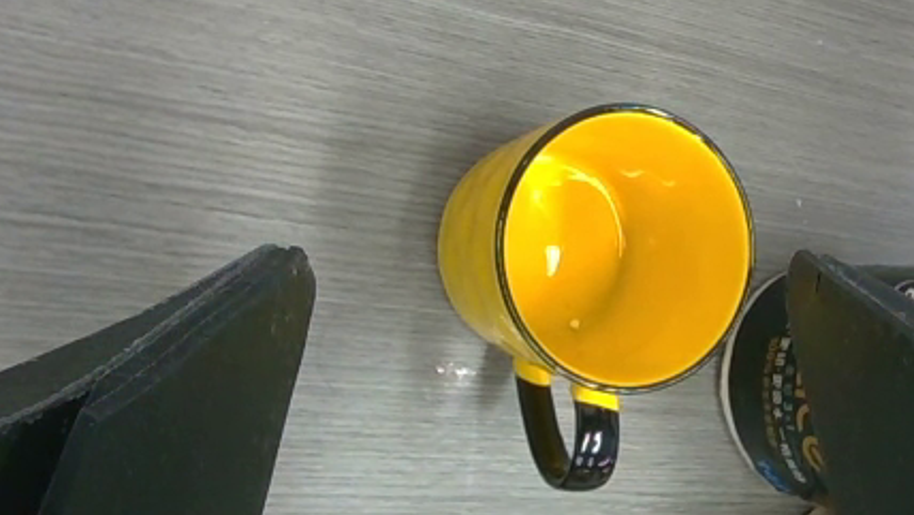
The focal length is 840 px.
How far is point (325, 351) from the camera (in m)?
0.299
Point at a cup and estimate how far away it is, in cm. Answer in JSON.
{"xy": [599, 238], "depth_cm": 33.5}
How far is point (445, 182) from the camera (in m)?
0.321
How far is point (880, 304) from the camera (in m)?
0.114
